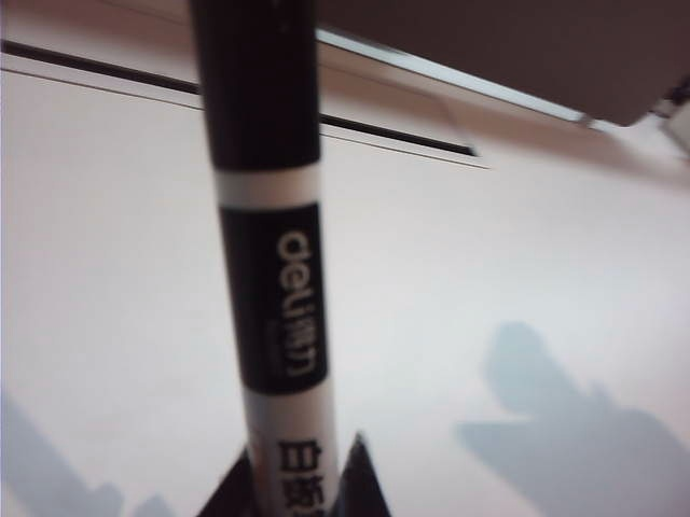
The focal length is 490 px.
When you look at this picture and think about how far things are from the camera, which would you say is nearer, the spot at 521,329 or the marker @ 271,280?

the marker @ 271,280

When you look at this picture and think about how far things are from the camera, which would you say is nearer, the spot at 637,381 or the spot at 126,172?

the spot at 126,172

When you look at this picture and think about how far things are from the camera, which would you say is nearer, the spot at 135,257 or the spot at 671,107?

the spot at 135,257

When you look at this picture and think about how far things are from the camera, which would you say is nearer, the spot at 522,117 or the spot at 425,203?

the spot at 425,203

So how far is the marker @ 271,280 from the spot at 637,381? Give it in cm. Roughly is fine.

approximately 35 cm

